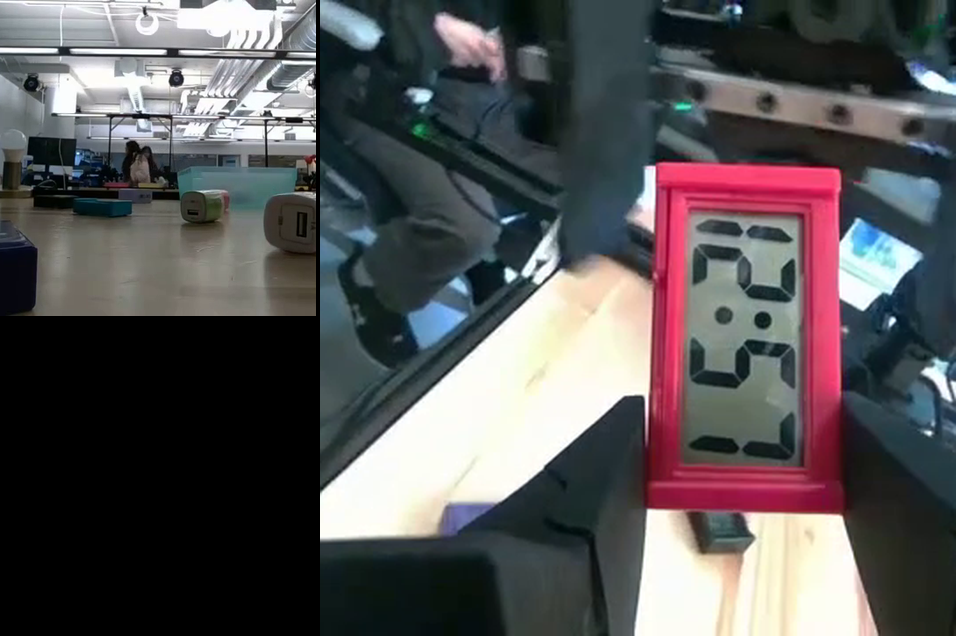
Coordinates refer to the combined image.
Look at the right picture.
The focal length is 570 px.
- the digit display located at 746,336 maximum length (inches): 1.8
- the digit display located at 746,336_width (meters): 0.021
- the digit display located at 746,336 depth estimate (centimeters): 10.4
